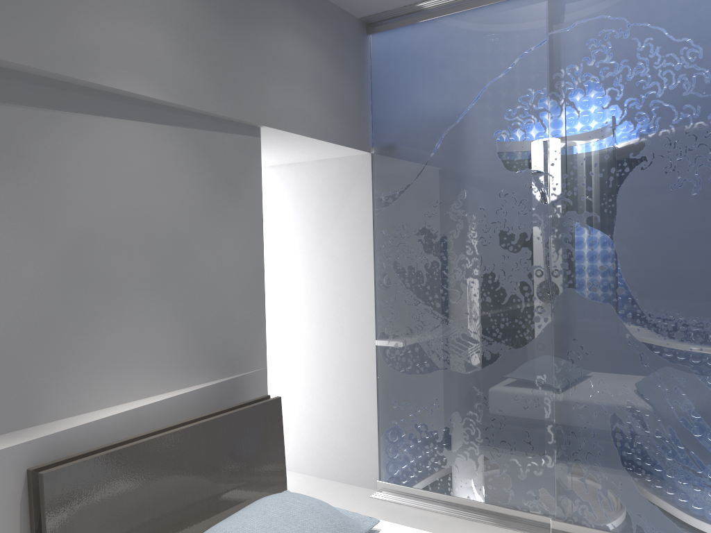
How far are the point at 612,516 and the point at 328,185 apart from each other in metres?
2.34

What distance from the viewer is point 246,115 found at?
2.68m

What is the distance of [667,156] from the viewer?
272cm

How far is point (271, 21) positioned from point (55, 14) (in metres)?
1.12

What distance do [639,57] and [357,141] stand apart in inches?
57.8

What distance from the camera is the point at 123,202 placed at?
220 cm

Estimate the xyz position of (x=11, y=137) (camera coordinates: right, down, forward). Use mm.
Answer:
(-1044, -393, 1868)

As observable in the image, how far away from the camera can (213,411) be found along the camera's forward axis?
98.0 inches

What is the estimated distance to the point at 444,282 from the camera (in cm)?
336

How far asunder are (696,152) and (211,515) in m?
2.47

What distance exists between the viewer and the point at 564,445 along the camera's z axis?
3.01 metres

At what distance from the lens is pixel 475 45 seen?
322 cm

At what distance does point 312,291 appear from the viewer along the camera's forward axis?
3.88m

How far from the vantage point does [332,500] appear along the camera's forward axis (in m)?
3.54

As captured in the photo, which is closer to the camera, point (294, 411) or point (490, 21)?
point (490, 21)

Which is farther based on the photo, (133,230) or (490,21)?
(490,21)

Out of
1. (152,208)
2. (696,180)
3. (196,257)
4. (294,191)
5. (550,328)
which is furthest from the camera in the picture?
(294,191)

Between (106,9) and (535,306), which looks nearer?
(106,9)

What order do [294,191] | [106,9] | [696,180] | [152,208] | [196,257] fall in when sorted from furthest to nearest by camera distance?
1. [294,191]
2. [696,180]
3. [196,257]
4. [152,208]
5. [106,9]

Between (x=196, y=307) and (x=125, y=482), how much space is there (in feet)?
2.48

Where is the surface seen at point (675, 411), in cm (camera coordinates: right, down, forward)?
(142, 65, 274)

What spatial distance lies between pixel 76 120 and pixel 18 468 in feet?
3.61

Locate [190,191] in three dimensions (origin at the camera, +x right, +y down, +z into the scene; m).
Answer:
(-0.66, -0.30, 2.46)
